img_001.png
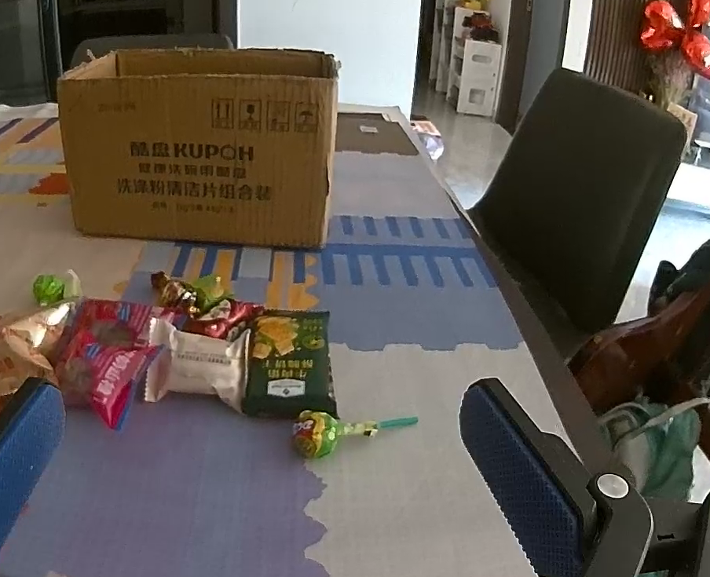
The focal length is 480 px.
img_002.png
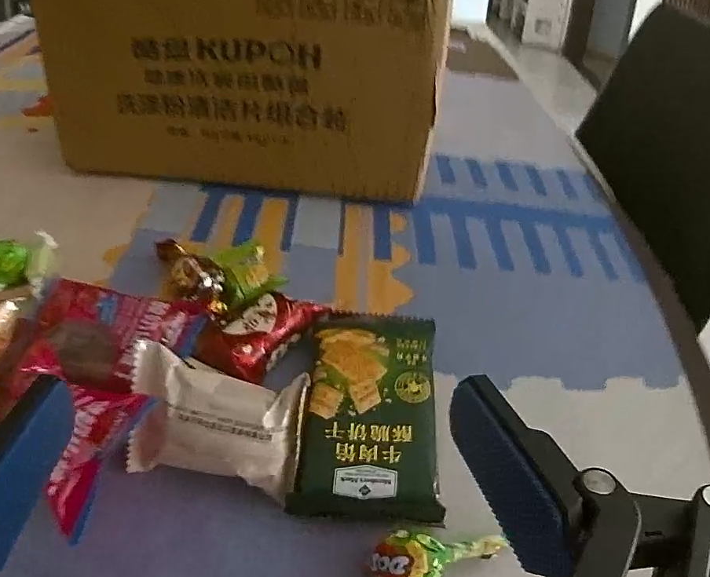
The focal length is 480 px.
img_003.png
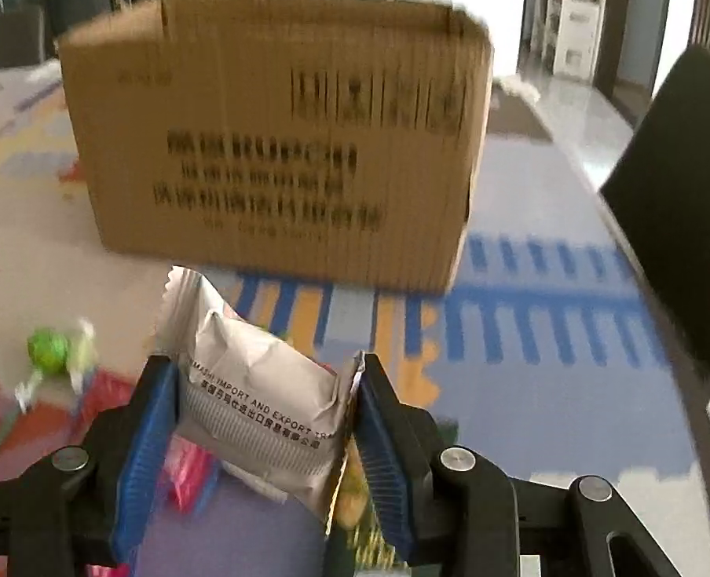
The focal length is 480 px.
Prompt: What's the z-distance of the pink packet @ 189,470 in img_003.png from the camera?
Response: 185 millimeters

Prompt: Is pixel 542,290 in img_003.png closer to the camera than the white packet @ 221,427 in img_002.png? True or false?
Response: False

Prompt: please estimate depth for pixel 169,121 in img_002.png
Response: 248 millimeters

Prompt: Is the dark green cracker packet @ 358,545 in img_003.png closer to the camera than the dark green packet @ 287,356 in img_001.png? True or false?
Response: True

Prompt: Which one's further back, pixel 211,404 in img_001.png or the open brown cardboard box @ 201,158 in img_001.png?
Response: The open brown cardboard box @ 201,158 in img_001.png

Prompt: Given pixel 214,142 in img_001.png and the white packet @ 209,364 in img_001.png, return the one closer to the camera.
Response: The white packet @ 209,364 in img_001.png

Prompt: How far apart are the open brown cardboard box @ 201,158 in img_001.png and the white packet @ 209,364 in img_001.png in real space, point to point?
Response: 180 millimeters

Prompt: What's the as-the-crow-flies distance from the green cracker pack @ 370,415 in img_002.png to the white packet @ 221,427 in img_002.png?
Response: 53 millimeters

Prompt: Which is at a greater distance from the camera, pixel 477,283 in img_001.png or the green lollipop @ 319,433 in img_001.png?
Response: Pixel 477,283 in img_001.png

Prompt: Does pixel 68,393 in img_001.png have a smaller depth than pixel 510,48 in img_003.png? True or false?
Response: True

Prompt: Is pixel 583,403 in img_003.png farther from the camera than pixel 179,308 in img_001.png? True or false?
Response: False

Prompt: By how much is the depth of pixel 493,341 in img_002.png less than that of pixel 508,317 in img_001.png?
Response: 153 millimeters

